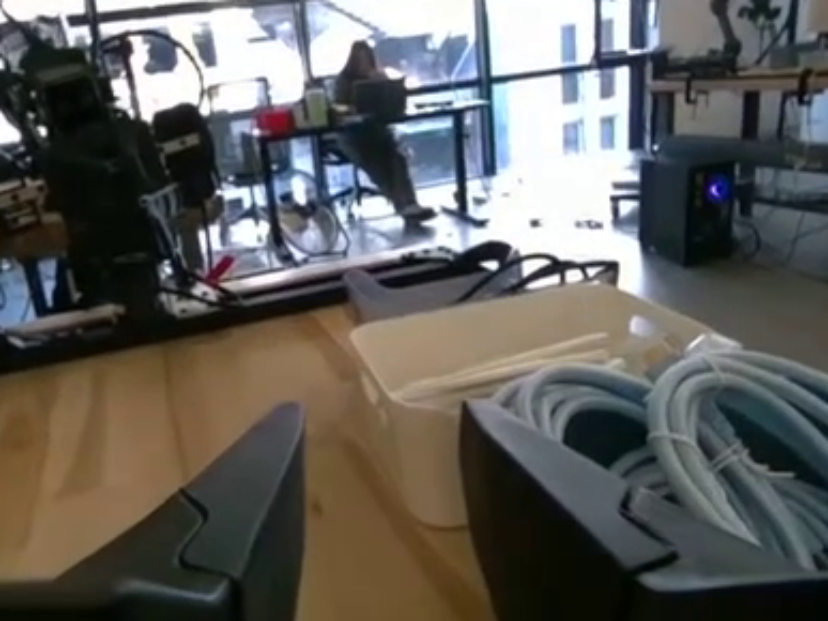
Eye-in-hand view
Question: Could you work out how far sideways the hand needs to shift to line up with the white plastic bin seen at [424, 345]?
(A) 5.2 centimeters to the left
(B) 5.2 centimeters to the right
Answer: (B) 5.2 centimeters to the right

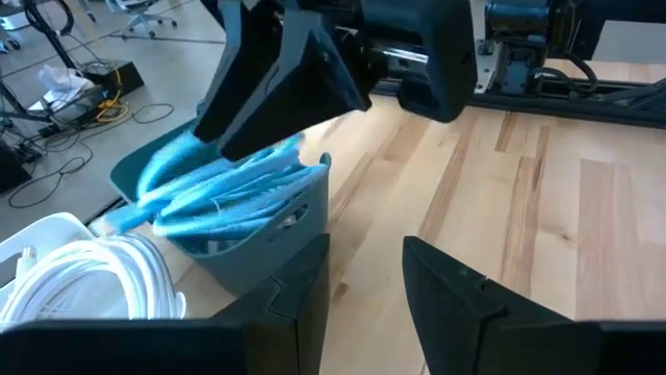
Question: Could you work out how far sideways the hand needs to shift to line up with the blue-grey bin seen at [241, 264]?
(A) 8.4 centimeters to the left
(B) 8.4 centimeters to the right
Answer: (A) 8.4 centimeters to the left

